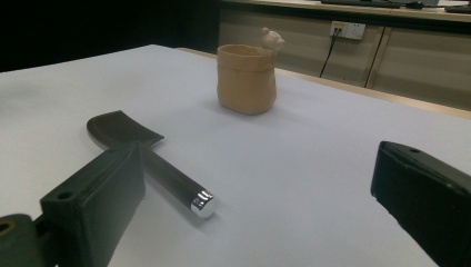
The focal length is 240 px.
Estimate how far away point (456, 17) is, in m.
1.003
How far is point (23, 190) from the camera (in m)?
0.201
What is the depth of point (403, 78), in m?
1.261
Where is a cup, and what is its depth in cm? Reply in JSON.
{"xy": [247, 78], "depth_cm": 30.2}
